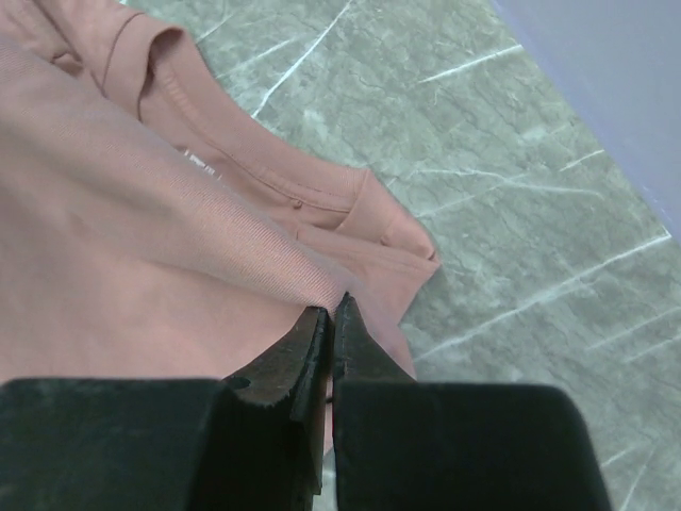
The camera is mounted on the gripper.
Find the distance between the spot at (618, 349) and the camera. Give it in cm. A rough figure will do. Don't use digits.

twenty-six centimetres

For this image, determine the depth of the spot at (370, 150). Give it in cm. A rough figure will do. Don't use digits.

twenty-five centimetres

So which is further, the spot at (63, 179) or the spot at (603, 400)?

the spot at (603, 400)

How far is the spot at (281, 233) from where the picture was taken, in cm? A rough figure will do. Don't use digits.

fifteen centimetres

